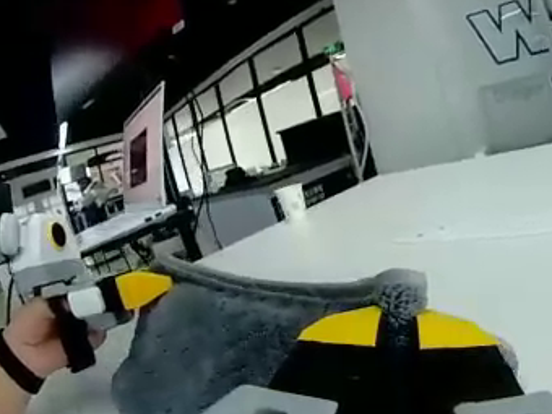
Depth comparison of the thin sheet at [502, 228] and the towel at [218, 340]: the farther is the thin sheet.
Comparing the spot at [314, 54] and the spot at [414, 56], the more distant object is the spot at [314, 54].
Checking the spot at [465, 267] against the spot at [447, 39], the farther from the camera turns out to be the spot at [447, 39].
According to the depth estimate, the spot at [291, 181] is 244.2 cm from the camera.
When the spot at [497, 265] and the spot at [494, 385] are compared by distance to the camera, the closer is the spot at [494, 385].
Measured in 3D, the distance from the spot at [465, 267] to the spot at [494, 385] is 30.3 cm.
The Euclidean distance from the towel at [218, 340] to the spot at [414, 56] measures 256.6 cm.
